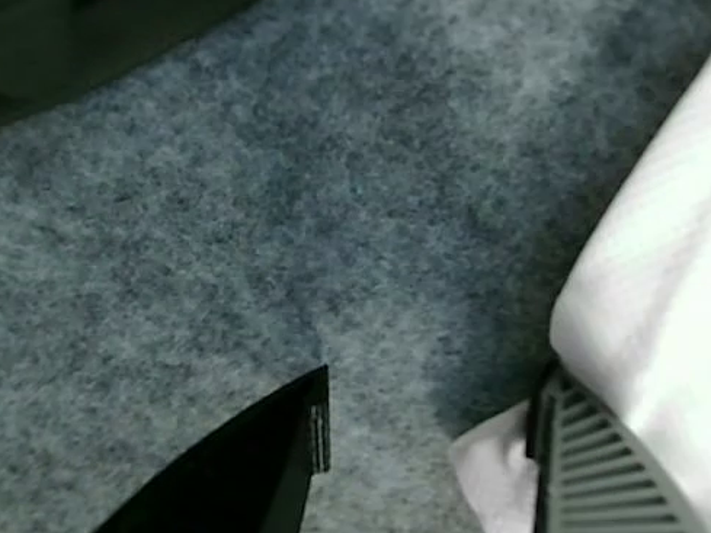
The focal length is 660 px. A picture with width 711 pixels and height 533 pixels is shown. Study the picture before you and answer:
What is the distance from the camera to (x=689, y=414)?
0.130 metres

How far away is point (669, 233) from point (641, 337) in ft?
0.066

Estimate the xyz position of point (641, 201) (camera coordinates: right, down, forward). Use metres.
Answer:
(0.053, -0.012, 0.123)

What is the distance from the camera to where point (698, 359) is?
0.126 m

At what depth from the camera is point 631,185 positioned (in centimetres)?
12.3

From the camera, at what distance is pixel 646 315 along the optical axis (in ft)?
0.407

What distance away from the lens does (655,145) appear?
0.122m

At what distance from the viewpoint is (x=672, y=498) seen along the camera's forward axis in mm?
97

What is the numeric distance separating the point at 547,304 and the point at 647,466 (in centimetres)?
3.9

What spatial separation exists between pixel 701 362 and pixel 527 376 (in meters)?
0.033

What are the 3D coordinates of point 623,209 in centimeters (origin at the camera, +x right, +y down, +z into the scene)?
(5.0, -1.0, 12.4)

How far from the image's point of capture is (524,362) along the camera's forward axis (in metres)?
0.139

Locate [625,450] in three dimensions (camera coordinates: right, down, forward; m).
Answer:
(0.045, 0.030, 0.109)

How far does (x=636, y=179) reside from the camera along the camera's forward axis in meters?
0.123

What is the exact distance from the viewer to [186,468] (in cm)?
9.6
